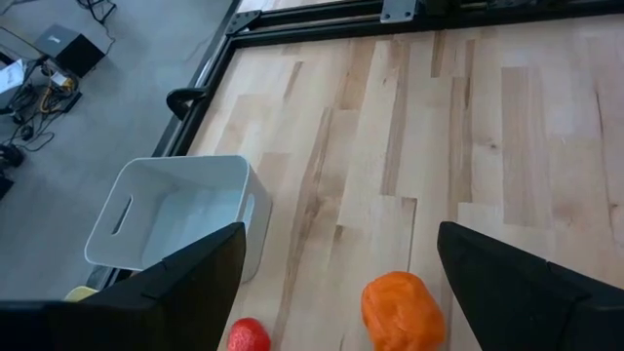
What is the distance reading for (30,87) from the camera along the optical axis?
2.65 m

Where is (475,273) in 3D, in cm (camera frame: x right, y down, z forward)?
(4.4, 2.6, 8.6)

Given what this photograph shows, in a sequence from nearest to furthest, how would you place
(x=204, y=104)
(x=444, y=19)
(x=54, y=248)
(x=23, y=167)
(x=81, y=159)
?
(x=444, y=19)
(x=204, y=104)
(x=54, y=248)
(x=81, y=159)
(x=23, y=167)

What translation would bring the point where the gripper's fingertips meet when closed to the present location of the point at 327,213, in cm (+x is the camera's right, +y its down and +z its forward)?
(0.5, 2.3, 27.6)

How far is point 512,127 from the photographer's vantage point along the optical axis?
366 mm

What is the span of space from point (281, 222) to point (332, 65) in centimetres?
26.7

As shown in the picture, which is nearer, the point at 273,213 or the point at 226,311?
the point at 226,311

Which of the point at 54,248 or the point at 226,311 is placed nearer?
the point at 226,311

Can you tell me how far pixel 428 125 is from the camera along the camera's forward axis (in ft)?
1.31

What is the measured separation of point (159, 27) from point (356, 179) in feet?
9.53

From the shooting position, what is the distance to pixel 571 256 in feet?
0.95

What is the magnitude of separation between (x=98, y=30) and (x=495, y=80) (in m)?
3.50

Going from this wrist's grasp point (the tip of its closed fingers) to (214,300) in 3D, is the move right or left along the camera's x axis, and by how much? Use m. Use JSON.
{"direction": "left", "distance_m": 0.036}

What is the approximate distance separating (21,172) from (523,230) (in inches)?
118.22

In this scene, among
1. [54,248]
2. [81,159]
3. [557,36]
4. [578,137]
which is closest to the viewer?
[578,137]

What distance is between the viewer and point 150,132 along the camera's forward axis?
79.49 inches

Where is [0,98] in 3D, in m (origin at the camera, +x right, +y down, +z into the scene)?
(-2.520, -0.639, 2.510)

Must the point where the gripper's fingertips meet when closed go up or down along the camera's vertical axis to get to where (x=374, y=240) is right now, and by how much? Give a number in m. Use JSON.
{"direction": "down", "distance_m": 0.050}

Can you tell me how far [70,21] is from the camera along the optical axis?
307.9 cm

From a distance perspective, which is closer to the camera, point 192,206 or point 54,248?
point 192,206

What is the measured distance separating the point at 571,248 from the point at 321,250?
24.5 cm

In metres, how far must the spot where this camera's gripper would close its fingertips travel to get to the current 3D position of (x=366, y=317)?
0.19

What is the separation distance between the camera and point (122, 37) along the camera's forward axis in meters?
2.74

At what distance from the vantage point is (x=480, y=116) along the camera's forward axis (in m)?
0.39

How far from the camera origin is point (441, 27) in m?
0.47

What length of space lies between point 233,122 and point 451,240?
46.0 cm

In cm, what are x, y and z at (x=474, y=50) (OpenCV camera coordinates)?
(22.1, -17.8, 43.4)
